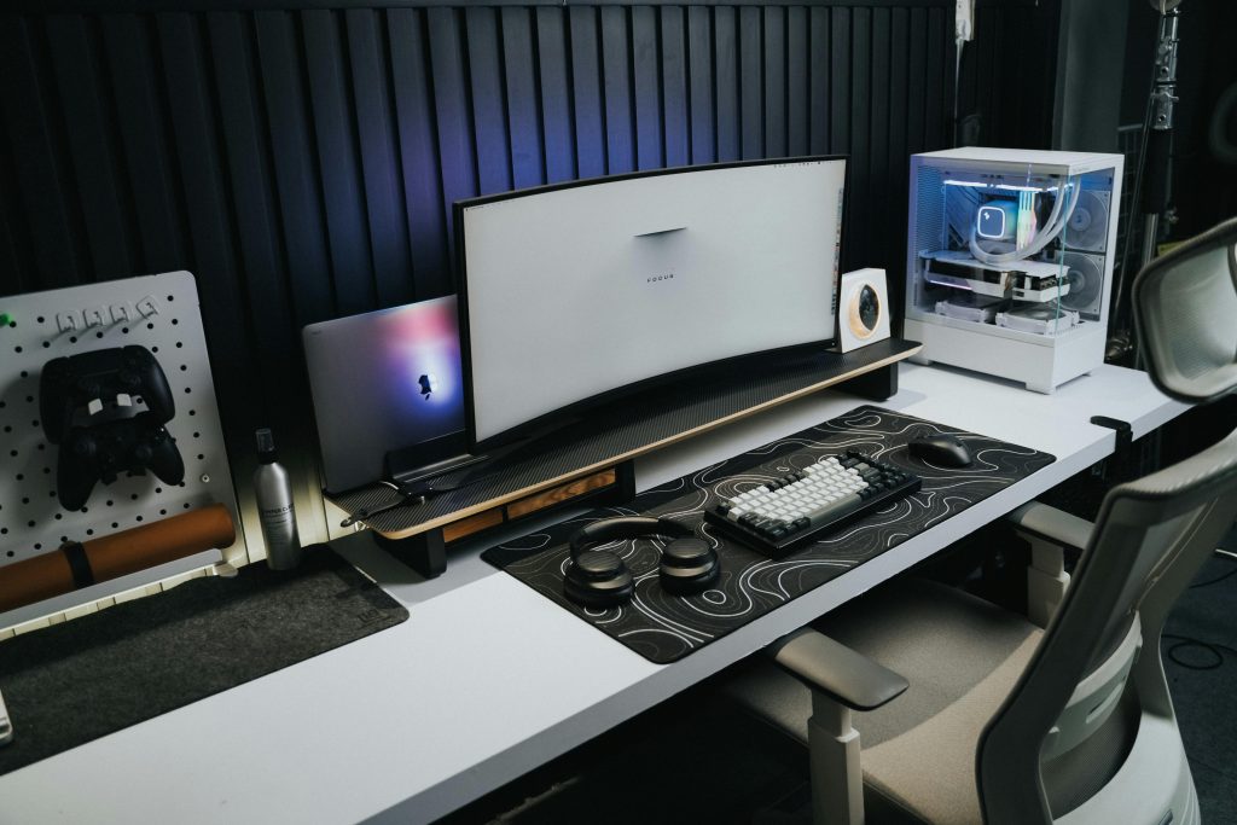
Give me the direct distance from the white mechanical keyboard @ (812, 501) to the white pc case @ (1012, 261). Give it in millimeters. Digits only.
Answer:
789
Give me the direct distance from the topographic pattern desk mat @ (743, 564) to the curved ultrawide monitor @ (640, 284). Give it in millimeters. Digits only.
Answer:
503
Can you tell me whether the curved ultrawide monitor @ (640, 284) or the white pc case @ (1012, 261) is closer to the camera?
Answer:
curved ultrawide monitor
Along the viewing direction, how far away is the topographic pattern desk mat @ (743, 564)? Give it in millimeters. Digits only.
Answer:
2258
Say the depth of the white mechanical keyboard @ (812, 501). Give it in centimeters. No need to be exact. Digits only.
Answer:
236
